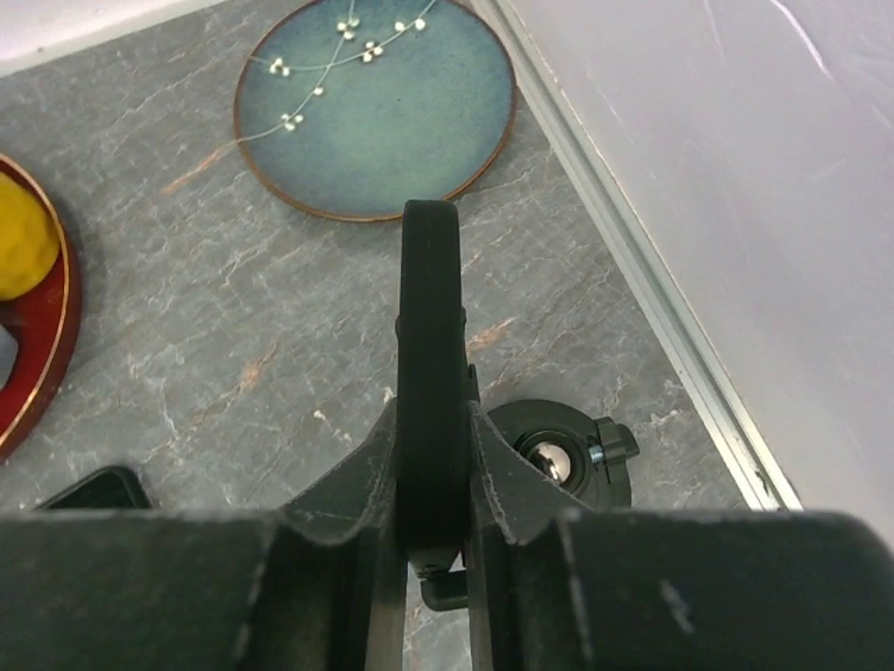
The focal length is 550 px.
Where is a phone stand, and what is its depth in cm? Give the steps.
Location: (559, 456)
Endpoints: (514, 401), (629, 481)
Size in pixels = sqrt((629 - 514)**2 + (481 - 401)**2) = 140 px
Real size ~ 8.4 cm
Depth = focal length * real size / size in pixels = 550 * 8.4 / 140 = 33.0 cm
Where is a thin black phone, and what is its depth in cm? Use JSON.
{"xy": [105, 491], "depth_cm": 34.4}
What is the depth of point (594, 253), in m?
0.392
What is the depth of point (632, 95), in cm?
37.6
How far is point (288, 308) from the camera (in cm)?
38.8
